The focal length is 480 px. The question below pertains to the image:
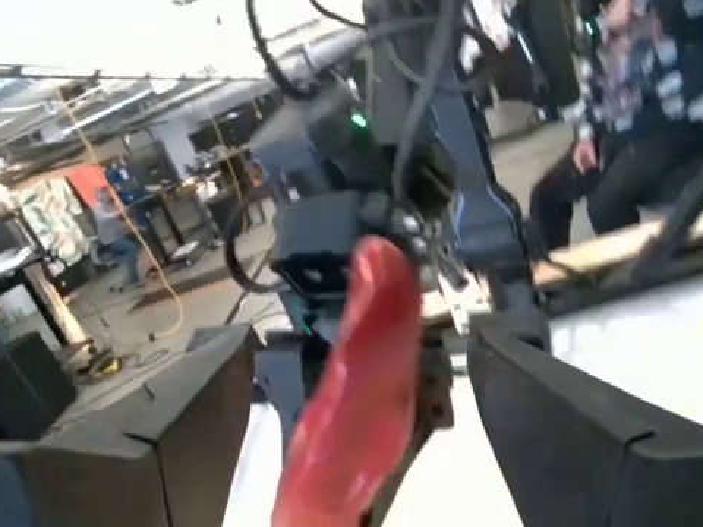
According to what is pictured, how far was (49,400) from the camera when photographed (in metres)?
2.94

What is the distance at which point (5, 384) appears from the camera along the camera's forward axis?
2712mm

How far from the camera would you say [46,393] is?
9.619 feet

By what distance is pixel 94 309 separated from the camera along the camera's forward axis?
453.9 cm

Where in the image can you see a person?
(629, 103)

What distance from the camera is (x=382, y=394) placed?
13.5 centimetres

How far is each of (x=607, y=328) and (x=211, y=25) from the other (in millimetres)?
5049

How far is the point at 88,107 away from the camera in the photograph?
461.6 centimetres

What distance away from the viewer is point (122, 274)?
483.7 centimetres

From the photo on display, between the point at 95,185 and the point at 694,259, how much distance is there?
16.710 feet

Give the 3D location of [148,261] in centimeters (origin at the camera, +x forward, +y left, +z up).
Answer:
(493.4, 216.4, 2.3)

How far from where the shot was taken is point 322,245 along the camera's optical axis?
0.21 metres

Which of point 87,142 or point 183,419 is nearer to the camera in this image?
point 183,419

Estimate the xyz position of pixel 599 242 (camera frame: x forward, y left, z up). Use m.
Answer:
(0.691, -0.351, 0.030)

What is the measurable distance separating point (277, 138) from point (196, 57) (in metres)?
5.14

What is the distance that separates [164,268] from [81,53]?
2.21 metres

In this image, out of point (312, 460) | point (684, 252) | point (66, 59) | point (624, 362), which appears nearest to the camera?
point (312, 460)

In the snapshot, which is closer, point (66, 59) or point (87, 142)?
point (66, 59)
